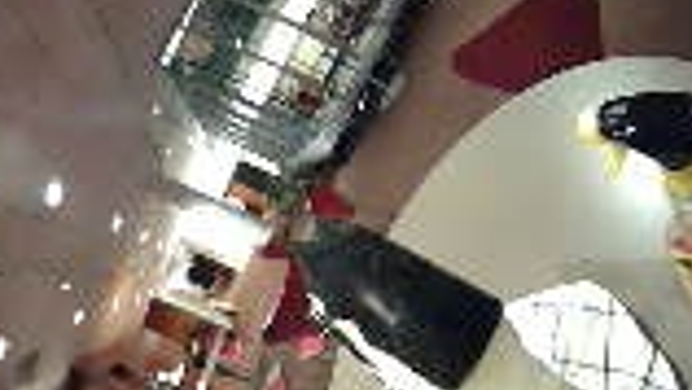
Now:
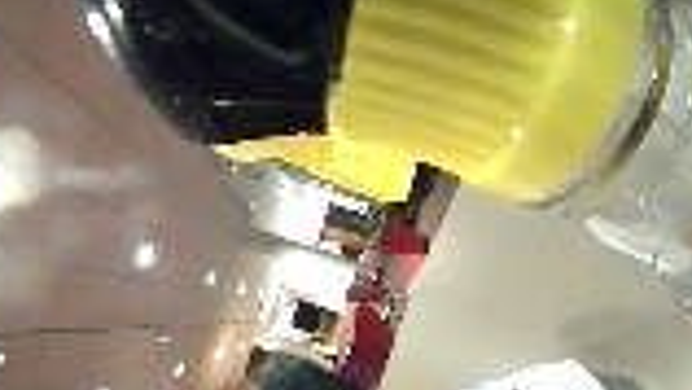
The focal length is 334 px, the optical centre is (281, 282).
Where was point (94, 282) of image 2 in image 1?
[0, 221]
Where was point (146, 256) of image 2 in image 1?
[54, 195]
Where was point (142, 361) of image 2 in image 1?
[42, 309]
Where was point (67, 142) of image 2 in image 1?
out of view
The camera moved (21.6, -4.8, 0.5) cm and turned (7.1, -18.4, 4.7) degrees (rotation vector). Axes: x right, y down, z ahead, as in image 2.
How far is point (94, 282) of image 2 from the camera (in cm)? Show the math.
In image 1: (0, 221)
Lens distortion: too large to triangulate
Depth by eye ≈ 287.1 cm
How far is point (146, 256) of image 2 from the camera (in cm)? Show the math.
In image 1: (54, 195)
Lens distortion: too large to triangulate
Depth by eye ≈ 349.8 cm
